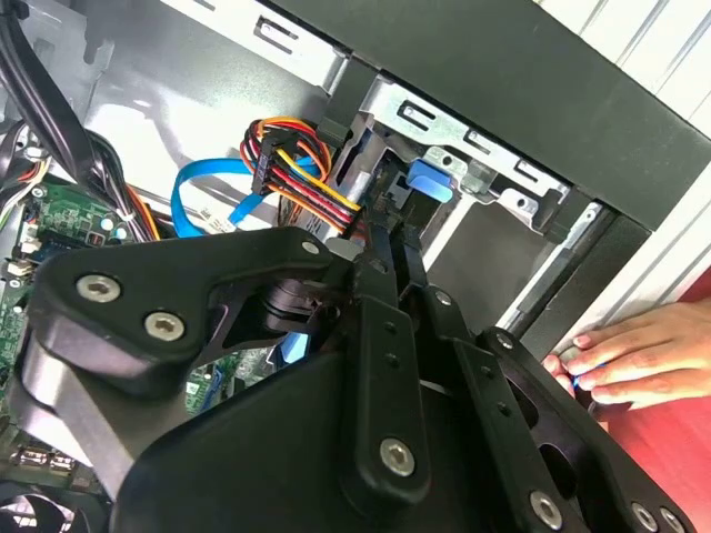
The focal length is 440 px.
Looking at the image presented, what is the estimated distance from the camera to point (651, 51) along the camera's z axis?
0.983 ft

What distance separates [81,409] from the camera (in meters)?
0.068

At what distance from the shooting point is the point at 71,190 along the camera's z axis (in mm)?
283

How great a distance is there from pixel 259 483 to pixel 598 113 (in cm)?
14.5

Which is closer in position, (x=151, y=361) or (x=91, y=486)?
(x=151, y=361)

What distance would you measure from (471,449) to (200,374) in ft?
1.062

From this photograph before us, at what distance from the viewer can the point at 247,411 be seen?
0.069 metres

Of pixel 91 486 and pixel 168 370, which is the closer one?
pixel 168 370

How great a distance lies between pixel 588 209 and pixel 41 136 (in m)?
0.222

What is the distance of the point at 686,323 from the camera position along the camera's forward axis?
1.300 ft

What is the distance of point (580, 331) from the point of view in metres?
0.432

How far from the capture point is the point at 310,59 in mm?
125

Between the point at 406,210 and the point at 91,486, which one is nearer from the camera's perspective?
the point at 406,210

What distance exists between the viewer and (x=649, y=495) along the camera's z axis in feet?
0.282

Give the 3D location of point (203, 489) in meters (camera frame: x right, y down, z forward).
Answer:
(-0.019, 0.029, 0.056)

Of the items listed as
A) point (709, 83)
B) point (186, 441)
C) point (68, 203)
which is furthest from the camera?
point (709, 83)

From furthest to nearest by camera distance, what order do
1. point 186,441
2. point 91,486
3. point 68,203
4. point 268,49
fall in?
1. point 91,486
2. point 68,203
3. point 268,49
4. point 186,441

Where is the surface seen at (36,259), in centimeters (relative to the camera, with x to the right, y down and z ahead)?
(-20.0, -0.2, 27.4)

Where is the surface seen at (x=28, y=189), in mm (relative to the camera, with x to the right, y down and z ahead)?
(-197, -45, 263)

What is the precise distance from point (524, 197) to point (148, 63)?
0.773 ft

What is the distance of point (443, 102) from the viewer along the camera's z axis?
132 millimetres

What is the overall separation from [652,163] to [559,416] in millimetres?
103

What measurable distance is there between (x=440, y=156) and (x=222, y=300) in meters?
0.095
